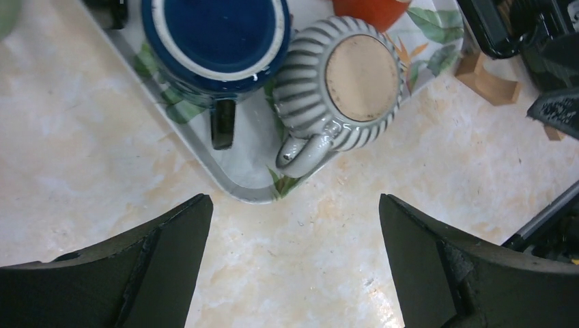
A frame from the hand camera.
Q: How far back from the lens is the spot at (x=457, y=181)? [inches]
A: 13.8 inches.
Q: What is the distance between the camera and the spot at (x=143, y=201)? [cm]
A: 23.7 centimetres.
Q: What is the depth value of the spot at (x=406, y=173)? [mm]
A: 324 millimetres.
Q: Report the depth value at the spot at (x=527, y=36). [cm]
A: 31.3 centimetres.
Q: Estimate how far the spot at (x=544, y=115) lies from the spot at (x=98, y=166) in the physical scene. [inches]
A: 11.3 inches.
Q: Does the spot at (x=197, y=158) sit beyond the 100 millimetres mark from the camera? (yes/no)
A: Yes.
